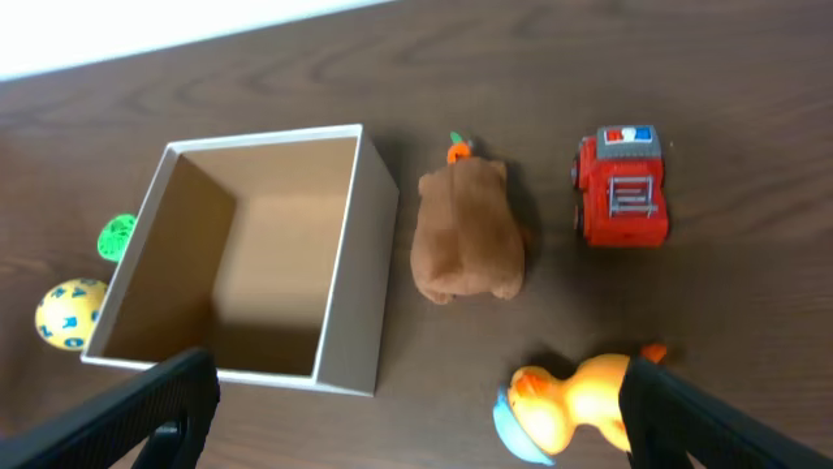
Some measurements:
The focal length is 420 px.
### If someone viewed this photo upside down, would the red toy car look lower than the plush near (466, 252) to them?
yes

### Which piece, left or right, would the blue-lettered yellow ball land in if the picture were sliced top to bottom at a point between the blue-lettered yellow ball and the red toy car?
left

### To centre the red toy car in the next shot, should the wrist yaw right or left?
right

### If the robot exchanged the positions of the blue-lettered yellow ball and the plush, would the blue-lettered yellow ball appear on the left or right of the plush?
right

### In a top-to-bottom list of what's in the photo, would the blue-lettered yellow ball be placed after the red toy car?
yes

